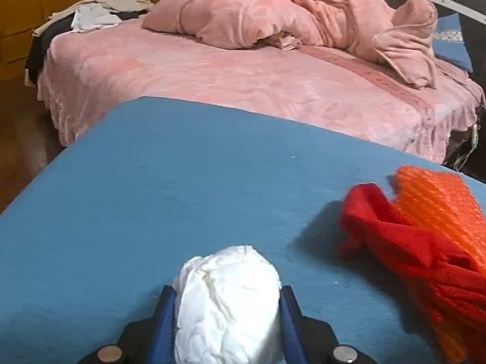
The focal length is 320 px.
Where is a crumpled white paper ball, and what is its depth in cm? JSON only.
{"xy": [226, 329], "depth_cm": 9.9}
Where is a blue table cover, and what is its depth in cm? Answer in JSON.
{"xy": [123, 191], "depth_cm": 24.2}
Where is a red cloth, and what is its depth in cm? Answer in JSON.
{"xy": [420, 263], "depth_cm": 15.6}
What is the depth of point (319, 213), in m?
0.24
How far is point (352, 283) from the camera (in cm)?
19.3
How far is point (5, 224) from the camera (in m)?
0.20
